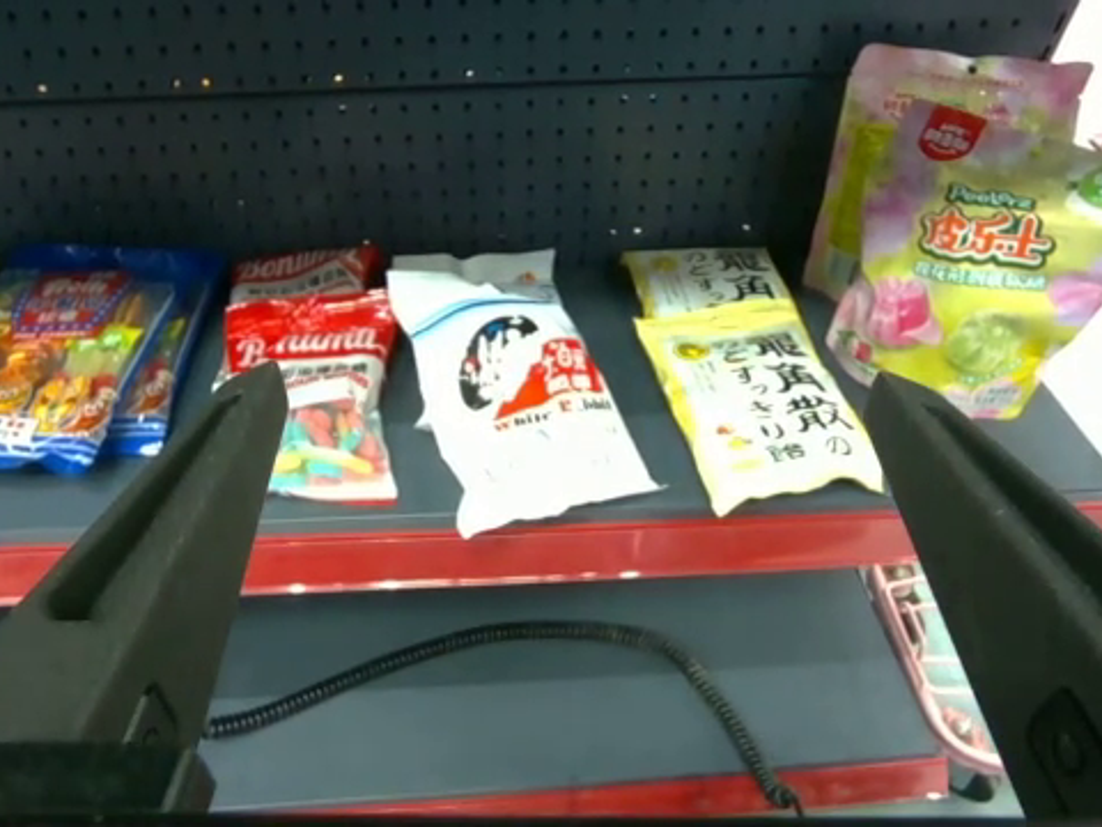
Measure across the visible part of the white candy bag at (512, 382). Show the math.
Physical size: about 11.0 cm
Edge pixels: (427, 408), (590, 360)
Apparent size = sqrt((590 - 427)^2 + (408 - 360)^2) = 170 px
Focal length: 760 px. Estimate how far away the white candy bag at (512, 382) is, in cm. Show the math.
Distance = focal length * physical size / apparent size = 760 * 11.0 / 170 = 49.2 cm
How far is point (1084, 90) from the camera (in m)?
0.537
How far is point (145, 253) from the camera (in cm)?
59.7
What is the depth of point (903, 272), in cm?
50.6
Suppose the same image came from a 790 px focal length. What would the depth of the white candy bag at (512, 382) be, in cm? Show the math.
Distance = focal length * physical size / apparent size = 790 * 11.0 / 170 = 51.1 cm
